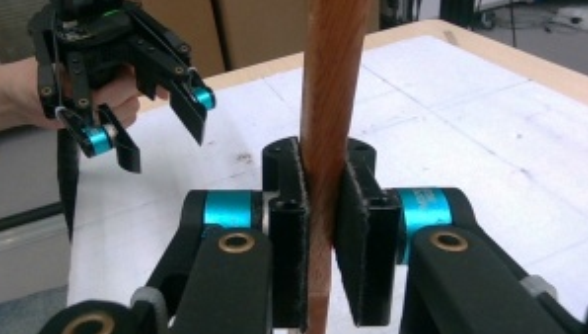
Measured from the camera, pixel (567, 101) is 45.1 cm away.
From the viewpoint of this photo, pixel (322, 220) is 9.7 cm away.
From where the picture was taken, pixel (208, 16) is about 187.1 cm away.
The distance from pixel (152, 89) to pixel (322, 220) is 24.4 cm.
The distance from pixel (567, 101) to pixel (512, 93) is 5.1 cm.
